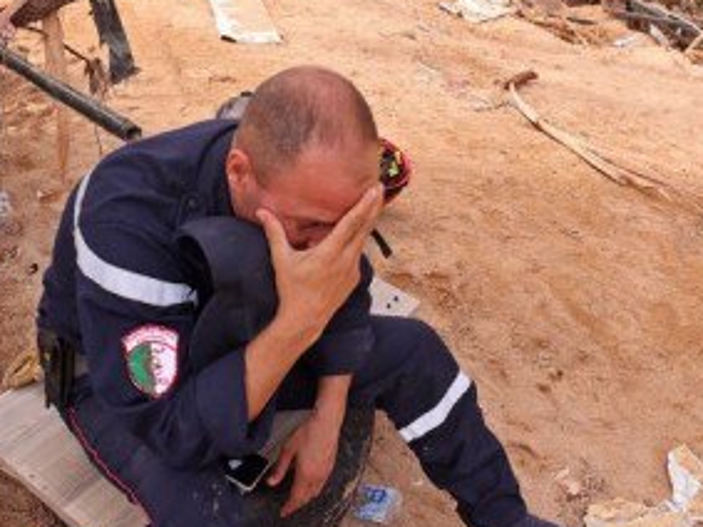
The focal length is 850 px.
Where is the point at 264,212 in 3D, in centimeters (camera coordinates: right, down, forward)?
(-19, -11, 180)

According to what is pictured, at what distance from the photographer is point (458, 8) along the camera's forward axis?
720 cm

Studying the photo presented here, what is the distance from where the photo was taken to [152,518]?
1892mm

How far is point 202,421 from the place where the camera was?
182cm

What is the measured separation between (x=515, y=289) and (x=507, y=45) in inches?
135

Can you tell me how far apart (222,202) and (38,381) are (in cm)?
110

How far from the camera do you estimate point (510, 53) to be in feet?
21.1

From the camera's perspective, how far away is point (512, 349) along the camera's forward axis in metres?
3.43

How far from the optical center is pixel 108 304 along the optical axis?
179 cm

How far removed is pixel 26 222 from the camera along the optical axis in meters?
3.62

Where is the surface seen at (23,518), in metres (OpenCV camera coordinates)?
(-0.96, 0.73, 2.45)

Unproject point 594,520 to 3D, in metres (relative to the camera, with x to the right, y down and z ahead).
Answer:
(0.74, 0.78, 2.82)

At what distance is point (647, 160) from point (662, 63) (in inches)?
82.1

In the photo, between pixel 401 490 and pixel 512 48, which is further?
pixel 512 48

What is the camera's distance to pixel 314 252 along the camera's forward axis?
69.7 inches

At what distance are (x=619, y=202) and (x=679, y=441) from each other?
5.39 feet

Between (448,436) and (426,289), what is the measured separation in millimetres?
1305

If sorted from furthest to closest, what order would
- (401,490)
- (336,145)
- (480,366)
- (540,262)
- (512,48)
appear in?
1. (512,48)
2. (540,262)
3. (480,366)
4. (401,490)
5. (336,145)

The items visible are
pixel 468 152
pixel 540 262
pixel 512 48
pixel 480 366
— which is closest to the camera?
pixel 480 366

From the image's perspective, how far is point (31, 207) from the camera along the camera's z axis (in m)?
3.72

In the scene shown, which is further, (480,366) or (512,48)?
(512,48)

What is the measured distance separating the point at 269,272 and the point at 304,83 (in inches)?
15.9

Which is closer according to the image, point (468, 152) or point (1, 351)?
point (1, 351)
